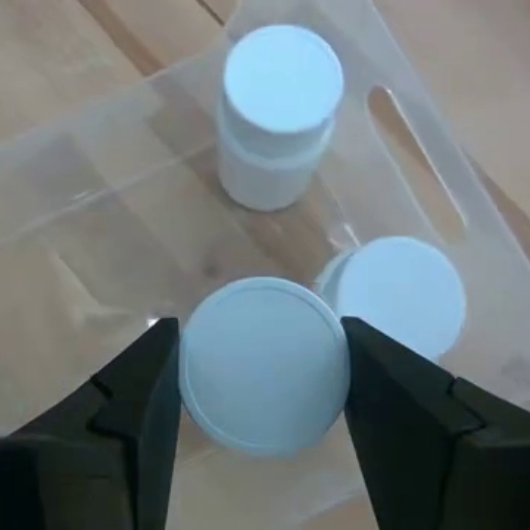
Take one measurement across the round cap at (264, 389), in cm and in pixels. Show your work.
Physical size: about 3.4 cm
Endpoints: (264, 278), (264, 455)
Size in pixels = 455 - 278 = 177 px
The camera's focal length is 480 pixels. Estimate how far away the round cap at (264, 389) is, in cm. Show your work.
Depth = focal length * physical size / size in pixels = 480 * 3.4 / 177 = 9.2 cm
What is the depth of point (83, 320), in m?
0.20
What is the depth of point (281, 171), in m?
0.16
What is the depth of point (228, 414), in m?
0.09
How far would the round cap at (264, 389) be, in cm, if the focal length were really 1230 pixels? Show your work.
Depth = focal length * physical size / size in pixels = 1230 * 3.4 / 177 = 23.6 cm
